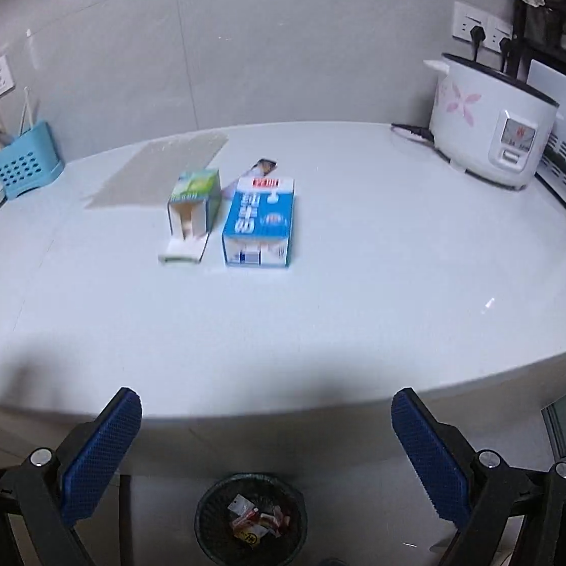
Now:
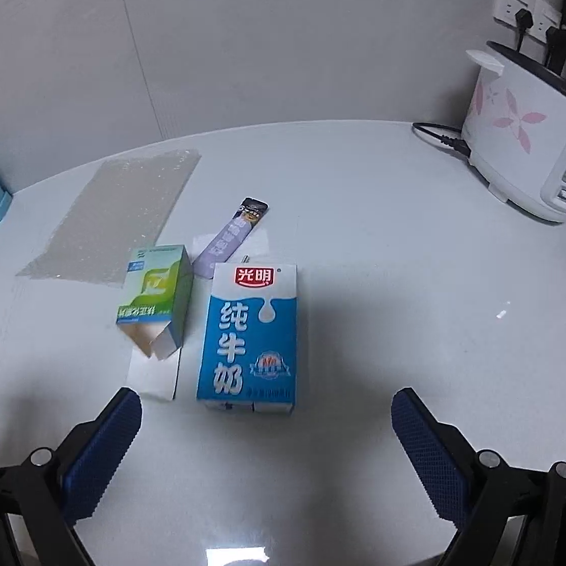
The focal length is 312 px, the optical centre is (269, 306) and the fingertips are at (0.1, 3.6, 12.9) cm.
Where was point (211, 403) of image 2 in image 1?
[230, 246]
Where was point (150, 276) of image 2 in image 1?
[194, 181]
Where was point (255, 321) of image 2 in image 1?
[265, 202]
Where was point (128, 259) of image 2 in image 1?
[177, 177]
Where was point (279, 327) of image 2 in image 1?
[281, 205]
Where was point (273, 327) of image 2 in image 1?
[277, 205]
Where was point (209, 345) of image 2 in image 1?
[232, 213]
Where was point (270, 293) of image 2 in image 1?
[275, 190]
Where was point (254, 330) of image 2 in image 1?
[264, 206]
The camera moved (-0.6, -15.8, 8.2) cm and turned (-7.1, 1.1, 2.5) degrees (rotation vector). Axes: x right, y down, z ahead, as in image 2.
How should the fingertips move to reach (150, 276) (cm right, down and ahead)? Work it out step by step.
Same point in image 1: (194, 181)
Lens distortion: too large to triangulate
Estimated depth ≈ 23.3 cm
Right of the camera ≈ -9.4 cm
Down from the camera ≈ -2.4 cm
From the fingertips = (right, down, depth) - fingertips = (-9.4, -2.4, 23.3) - (0.1, 3.6, 12.9) = (-9.5, -6.0, 10.4) cm
Between the fingers? no
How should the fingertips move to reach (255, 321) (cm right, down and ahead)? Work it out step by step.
Same point in image 1: (265, 202)
Lens distortion: small
Corrected for the turn = (265, 202) rotated by (7.1, -1.1, -2.5) degrees = (253, 157)
Disparity in y = 157 - 321 = -164 px
Pixels from centre = 157 - 306 = -149 px
Depth = (focal length × move down - pixels from centre × move ahead) / disparity = (312 × (-15.8) - (-149) × 8.2) / (-164) = (-4929.6 - (-1221.8)) / (-164) = -3707.8 / (-164) = 22.6 cm
Right of the camera = (x - centre x) × depth / focal length = (255 - 269) × 22.6 / 312 = -1.0 cm
Down from the camera = (y - centre y) × depth / focal length = (321 - 306) × 22.6 / 312 = 1.1 cm
From the fingertips = (right, down, depth) - fingertips = (-1.0, 1.1, 22.6) - (0.1, 3.6, 12.9) = (-1.1, -2.5, 9.7) cm
Between the fingers? no
